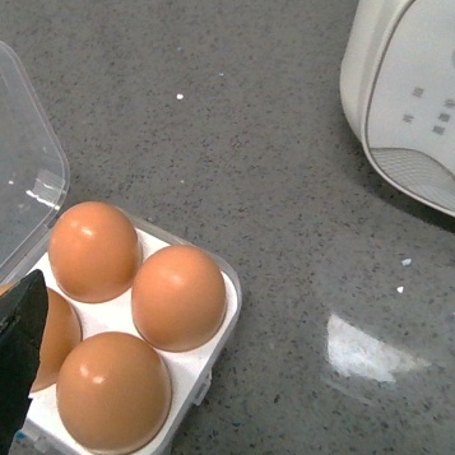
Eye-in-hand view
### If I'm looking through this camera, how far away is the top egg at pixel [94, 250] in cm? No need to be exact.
23

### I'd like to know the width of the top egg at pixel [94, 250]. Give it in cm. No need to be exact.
4

